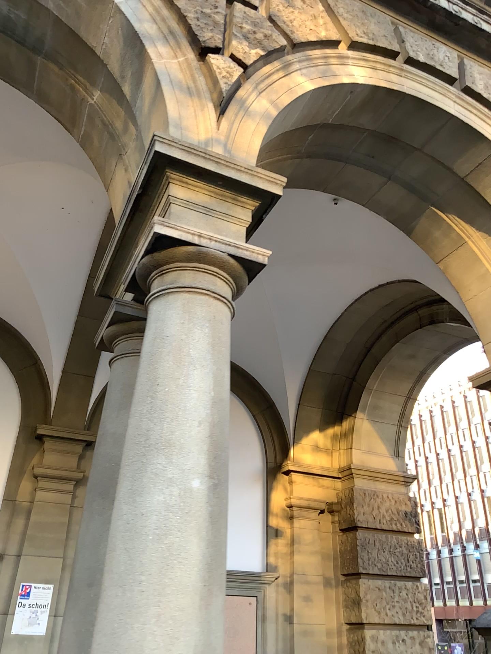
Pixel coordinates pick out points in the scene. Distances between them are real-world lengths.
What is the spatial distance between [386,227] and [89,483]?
10.8 ft

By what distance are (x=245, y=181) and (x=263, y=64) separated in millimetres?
995

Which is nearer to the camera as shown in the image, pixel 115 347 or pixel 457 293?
pixel 115 347

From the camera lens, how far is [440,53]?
3.72 metres

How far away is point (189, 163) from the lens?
2.32m

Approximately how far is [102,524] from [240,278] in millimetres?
1186

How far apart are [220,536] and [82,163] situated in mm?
3268

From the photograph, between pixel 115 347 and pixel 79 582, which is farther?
pixel 115 347

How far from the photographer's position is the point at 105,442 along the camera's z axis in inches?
99.2

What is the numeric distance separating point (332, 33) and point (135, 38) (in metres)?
1.32

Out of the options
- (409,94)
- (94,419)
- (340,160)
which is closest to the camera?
(94,419)

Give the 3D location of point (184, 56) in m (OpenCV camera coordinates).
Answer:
(-0.30, -1.32, 2.72)

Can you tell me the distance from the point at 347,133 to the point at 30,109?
2.20 meters

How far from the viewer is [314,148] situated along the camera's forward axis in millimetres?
3939

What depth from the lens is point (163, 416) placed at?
1.89 metres

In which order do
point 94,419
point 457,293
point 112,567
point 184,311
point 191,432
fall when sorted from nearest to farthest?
1. point 112,567
2. point 191,432
3. point 184,311
4. point 94,419
5. point 457,293

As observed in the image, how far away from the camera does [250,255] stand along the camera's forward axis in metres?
2.25

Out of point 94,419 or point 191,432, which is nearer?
point 191,432

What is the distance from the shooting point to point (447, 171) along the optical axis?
13.2 feet

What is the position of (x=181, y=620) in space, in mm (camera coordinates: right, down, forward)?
(-184, 878, 1587)

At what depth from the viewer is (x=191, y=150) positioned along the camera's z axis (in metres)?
2.35

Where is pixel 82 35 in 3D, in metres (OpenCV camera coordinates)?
(-0.90, -1.58, 3.02)

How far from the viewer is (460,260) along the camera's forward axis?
14.5 ft
